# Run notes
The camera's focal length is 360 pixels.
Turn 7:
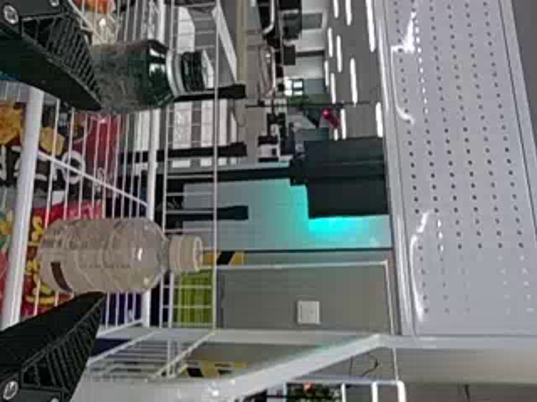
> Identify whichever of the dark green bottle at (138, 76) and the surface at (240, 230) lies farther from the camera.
surface at (240, 230)
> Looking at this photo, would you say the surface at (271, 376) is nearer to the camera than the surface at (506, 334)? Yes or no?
yes
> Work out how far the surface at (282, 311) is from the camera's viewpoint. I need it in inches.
76.4
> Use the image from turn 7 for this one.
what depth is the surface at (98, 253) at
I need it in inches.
10.8
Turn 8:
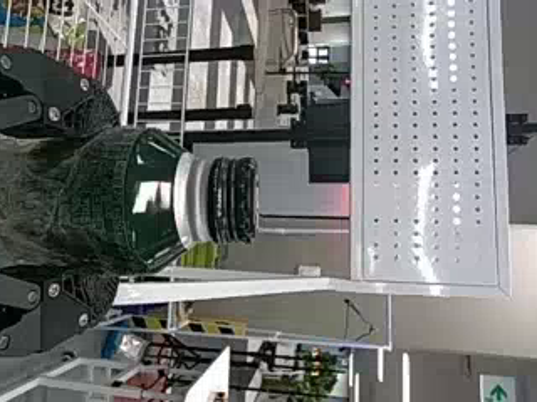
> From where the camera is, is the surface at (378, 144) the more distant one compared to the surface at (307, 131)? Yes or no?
no
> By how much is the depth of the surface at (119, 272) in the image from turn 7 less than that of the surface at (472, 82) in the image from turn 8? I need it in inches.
8.6
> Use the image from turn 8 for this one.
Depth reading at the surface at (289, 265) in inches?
77.7
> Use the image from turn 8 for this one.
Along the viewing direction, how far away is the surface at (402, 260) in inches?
18.6
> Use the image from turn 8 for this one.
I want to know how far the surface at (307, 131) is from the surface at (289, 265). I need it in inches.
32.6
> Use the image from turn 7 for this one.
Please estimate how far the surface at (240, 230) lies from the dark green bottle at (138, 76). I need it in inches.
73.5
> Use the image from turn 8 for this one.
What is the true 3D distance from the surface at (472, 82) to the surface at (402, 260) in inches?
9.9
